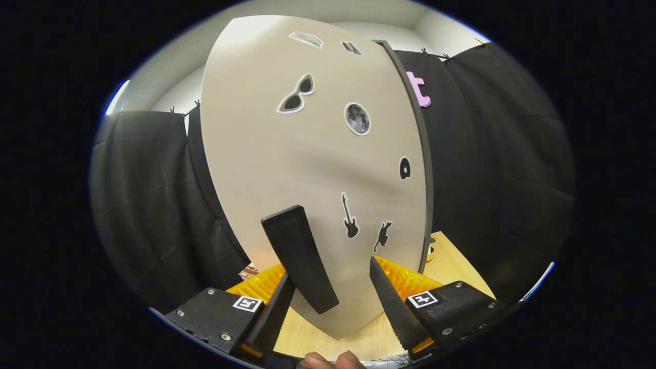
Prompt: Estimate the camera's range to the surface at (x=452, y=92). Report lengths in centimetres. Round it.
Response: 55

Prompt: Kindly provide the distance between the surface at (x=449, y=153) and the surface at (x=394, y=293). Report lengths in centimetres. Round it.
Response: 84

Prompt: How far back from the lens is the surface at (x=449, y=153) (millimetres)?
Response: 662

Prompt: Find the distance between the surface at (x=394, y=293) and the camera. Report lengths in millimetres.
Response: 83

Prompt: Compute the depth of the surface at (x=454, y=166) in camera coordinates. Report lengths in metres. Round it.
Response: 0.67

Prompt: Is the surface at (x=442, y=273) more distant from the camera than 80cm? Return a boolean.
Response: False

